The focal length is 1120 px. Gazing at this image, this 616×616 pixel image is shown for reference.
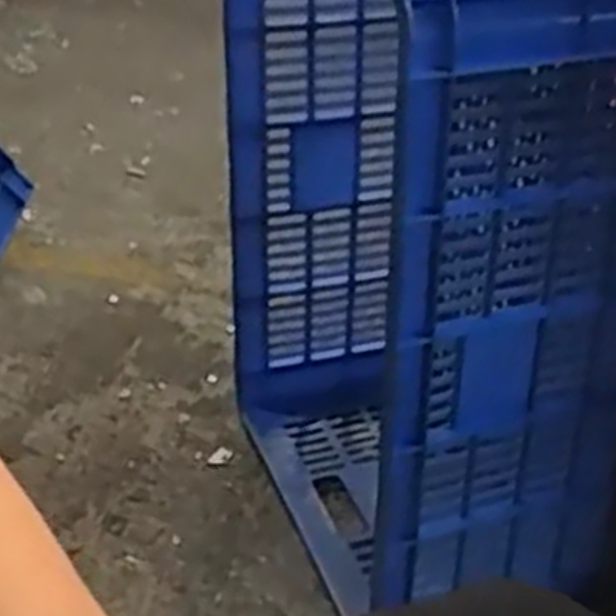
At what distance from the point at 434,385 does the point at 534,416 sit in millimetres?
115

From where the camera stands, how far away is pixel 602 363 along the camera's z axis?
3.016 ft

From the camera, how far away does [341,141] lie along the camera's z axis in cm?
117.2

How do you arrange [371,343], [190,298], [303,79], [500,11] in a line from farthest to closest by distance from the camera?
[190,298], [371,343], [303,79], [500,11]

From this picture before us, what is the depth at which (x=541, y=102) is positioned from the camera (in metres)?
0.74

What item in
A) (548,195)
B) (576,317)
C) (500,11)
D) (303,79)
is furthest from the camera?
(303,79)

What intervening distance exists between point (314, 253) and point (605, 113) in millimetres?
524

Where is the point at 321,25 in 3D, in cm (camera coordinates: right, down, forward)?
(1.4, -27.6, 110.7)

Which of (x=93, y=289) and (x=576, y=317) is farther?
(x=93, y=289)

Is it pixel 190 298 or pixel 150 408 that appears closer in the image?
pixel 150 408

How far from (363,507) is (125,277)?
605mm

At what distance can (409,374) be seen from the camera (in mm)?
821

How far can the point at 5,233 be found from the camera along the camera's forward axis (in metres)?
1.58

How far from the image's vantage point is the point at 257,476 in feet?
4.03

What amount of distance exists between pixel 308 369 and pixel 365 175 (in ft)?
0.82

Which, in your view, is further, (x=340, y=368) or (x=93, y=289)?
(x=93, y=289)

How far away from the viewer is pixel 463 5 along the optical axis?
2.245ft

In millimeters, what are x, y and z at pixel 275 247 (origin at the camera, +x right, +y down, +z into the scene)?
(-35, -65, 1227)

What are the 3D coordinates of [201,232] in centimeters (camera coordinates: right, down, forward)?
(-16.0, -11.3, 170.3)

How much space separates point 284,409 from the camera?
127.5cm

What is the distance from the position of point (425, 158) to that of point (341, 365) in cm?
60.7

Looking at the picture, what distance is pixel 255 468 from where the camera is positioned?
1234 millimetres

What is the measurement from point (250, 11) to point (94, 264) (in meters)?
0.64
